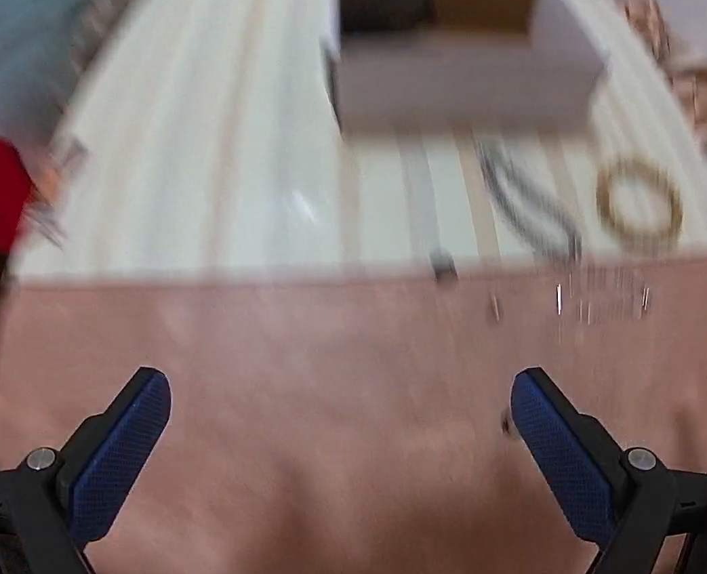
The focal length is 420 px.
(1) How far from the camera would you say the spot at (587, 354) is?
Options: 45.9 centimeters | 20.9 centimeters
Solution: 20.9 centimeters
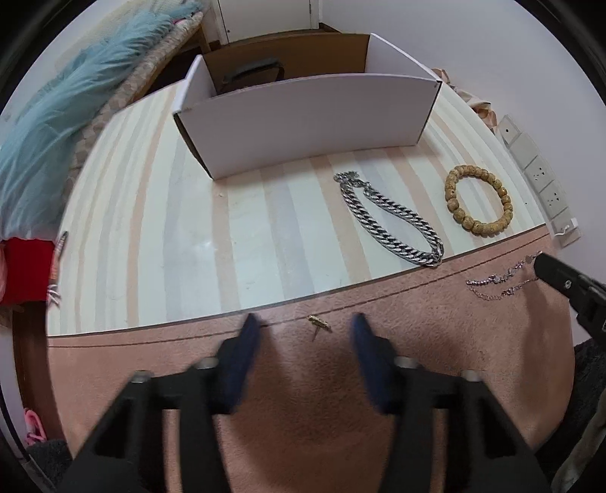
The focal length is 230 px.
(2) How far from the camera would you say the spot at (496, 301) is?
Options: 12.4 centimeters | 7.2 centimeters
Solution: 12.4 centimeters
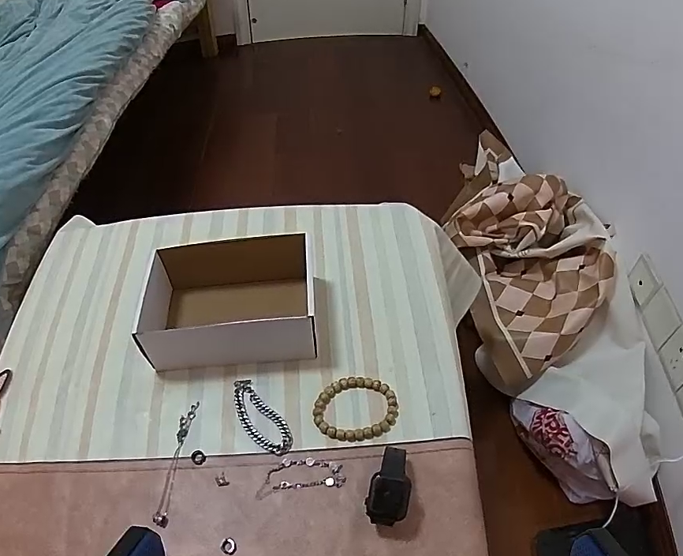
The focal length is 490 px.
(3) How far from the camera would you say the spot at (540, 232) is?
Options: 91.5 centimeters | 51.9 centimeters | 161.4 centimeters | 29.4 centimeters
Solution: 91.5 centimeters
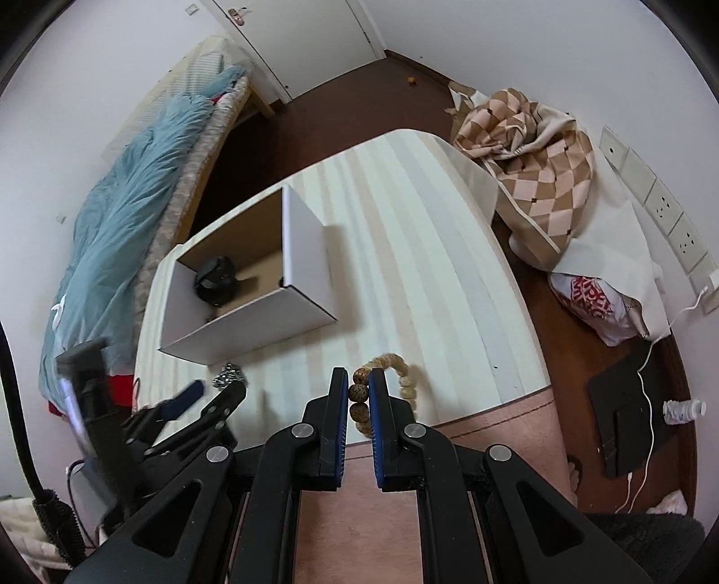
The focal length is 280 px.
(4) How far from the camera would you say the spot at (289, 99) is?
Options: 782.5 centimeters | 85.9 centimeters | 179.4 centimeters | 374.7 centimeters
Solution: 179.4 centimeters
